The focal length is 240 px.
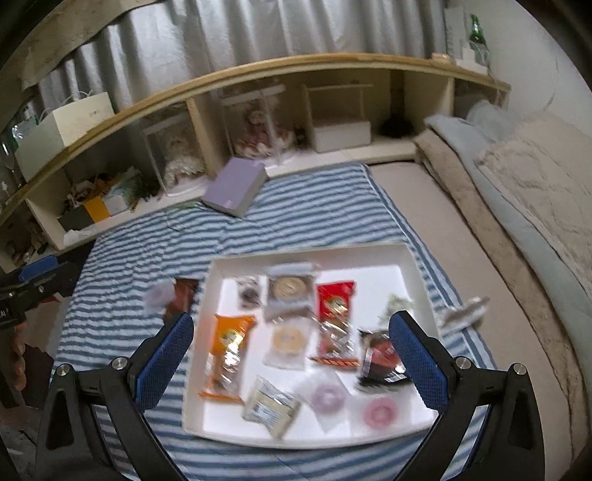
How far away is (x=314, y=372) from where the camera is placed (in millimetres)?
268

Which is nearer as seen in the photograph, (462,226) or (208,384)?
(208,384)

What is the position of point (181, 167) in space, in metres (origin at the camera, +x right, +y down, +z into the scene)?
(-0.306, -0.197, 0.565)

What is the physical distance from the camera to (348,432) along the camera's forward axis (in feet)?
0.689

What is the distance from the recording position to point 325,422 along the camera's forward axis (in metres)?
0.222

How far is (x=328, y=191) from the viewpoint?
0.508 meters

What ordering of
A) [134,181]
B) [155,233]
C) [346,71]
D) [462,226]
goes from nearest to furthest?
[462,226], [155,233], [346,71], [134,181]

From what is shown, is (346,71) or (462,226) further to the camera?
(346,71)

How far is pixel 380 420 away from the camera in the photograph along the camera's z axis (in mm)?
208

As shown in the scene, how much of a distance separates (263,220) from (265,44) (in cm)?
60.0

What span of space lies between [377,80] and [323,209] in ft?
1.816

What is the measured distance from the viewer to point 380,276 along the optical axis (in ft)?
1.194

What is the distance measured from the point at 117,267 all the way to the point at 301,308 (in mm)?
432

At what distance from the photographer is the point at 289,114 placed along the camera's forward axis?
0.596 meters

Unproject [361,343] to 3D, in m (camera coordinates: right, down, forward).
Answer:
(0.084, 0.131, 0.275)

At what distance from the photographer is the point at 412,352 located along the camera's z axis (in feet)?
0.261

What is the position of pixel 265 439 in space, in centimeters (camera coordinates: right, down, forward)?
(-3.6, 24.2, 21.0)

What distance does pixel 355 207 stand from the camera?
1.550 ft

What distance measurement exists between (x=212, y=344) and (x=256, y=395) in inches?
3.64

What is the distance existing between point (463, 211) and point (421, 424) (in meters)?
0.426

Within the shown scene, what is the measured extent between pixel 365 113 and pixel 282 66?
0.415 metres

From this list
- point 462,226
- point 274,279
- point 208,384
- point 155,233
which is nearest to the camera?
point 208,384

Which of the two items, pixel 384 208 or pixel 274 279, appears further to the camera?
pixel 384 208
